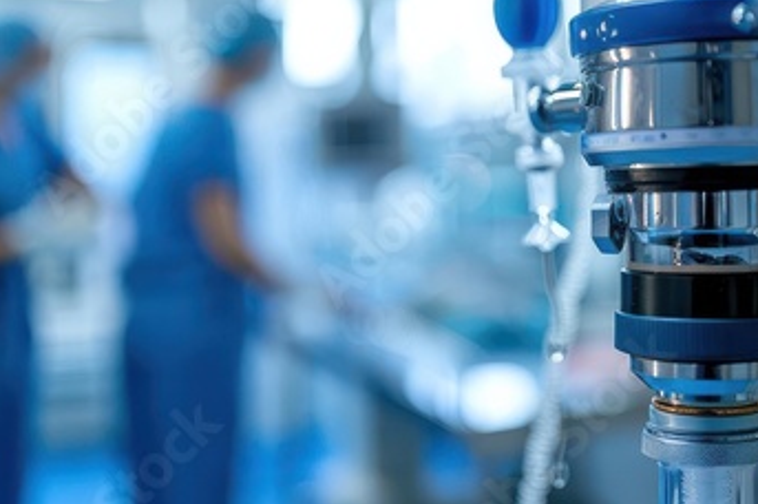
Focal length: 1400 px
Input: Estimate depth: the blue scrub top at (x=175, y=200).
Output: 4.49 m
